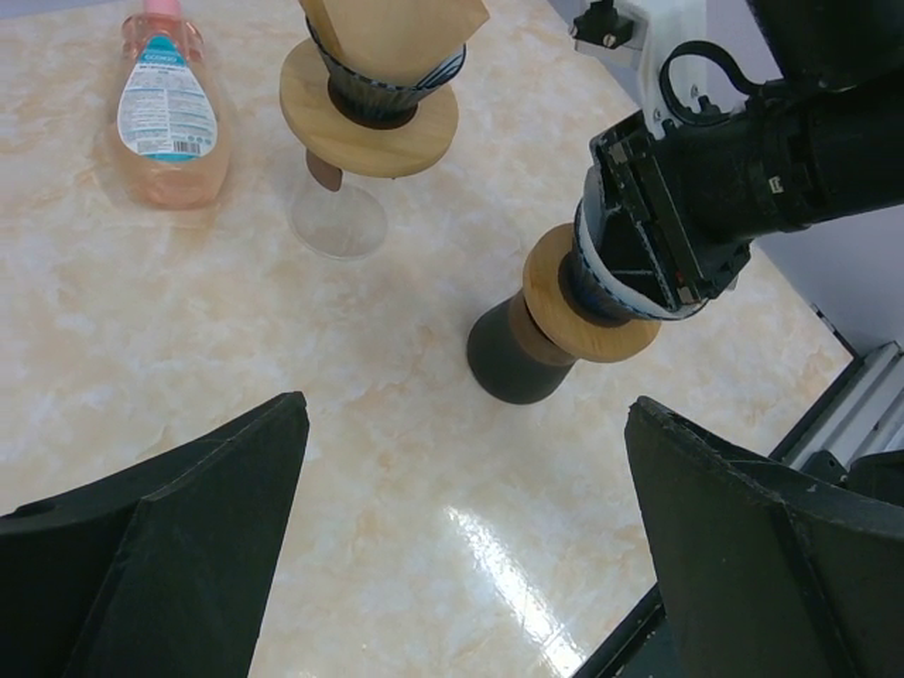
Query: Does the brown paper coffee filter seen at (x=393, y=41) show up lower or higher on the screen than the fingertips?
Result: Higher.
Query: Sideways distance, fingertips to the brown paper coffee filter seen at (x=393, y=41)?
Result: Left: 3.8 cm.
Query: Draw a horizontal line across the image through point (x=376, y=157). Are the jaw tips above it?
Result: No.
